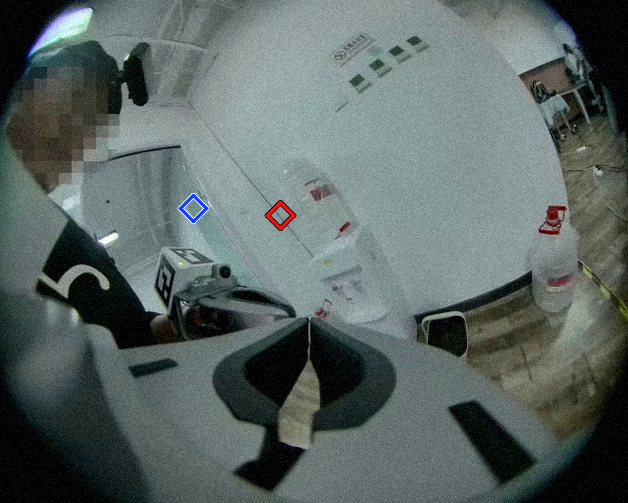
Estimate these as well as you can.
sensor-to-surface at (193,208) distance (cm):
143
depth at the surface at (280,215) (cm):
105
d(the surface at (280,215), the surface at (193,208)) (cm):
124
